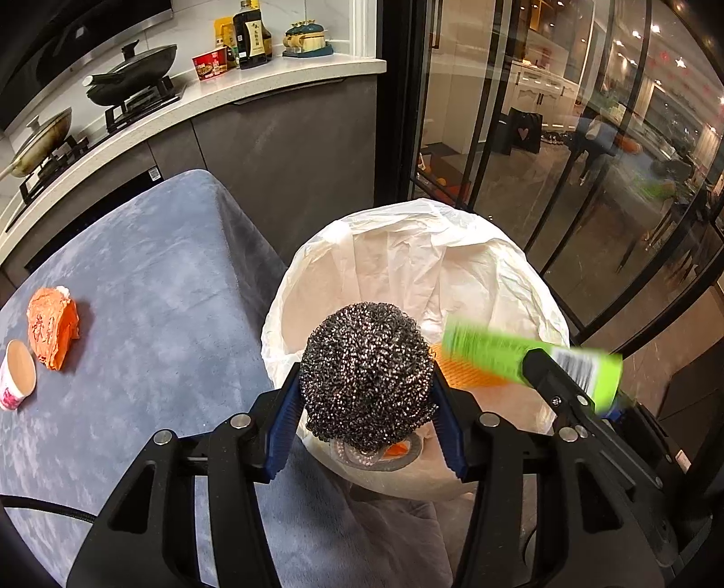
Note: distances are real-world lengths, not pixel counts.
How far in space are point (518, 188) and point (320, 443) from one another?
59.7 cm

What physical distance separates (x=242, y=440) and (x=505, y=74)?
64.3cm

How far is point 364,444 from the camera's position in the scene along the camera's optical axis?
0.087 meters

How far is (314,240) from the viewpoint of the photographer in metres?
0.249

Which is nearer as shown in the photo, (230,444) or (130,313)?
(230,444)

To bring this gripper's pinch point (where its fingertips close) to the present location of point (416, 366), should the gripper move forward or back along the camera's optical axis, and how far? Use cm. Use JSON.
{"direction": "back", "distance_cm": 3.5}

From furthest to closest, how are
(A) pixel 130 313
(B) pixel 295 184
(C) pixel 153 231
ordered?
1. (B) pixel 295 184
2. (C) pixel 153 231
3. (A) pixel 130 313

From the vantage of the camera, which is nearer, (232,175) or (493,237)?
(493,237)

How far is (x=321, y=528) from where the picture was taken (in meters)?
0.124

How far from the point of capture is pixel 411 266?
0.310 meters

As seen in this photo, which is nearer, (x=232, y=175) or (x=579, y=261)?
(x=579, y=261)

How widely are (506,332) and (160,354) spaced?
0.337m

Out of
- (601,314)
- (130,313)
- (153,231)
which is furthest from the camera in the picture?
(601,314)

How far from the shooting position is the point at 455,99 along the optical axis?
1.714ft

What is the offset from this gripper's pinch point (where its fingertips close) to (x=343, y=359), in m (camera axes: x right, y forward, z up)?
(-0.006, -0.041, 0.013)

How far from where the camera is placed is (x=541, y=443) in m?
0.065

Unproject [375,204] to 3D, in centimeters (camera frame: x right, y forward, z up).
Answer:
(4.8, 102.1, 34.1)

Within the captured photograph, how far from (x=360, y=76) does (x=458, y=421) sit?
81.4 centimetres

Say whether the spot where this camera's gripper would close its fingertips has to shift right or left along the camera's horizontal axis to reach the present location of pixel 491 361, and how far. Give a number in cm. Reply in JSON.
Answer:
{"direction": "right", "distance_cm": 8.5}

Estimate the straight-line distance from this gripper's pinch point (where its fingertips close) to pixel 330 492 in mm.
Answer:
92

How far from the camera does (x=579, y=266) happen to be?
0.433m

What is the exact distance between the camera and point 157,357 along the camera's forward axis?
179mm

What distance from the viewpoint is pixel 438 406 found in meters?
0.092

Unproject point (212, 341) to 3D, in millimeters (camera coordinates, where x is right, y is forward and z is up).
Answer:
(-116, 192, -37)

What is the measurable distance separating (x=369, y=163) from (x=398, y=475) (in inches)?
35.05

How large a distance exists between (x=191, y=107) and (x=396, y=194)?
69.8cm

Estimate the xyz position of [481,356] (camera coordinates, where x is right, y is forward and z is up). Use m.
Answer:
(0.081, 0.175, -0.043)
